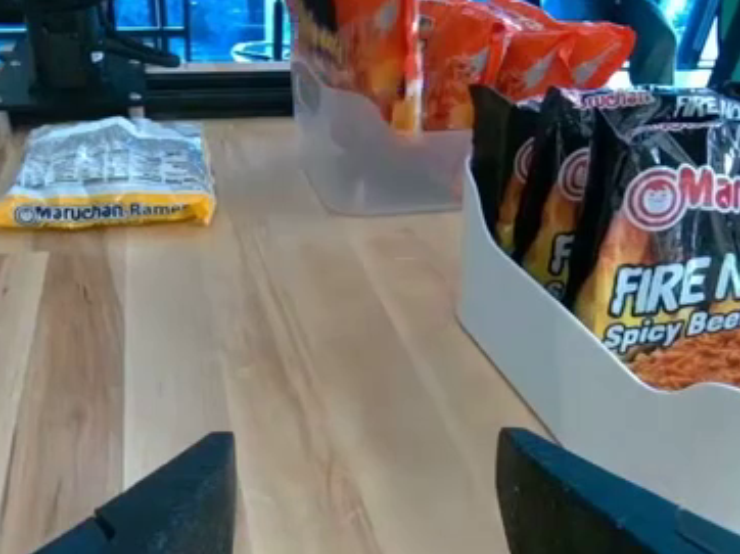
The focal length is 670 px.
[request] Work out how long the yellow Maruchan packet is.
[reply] 4.7 inches
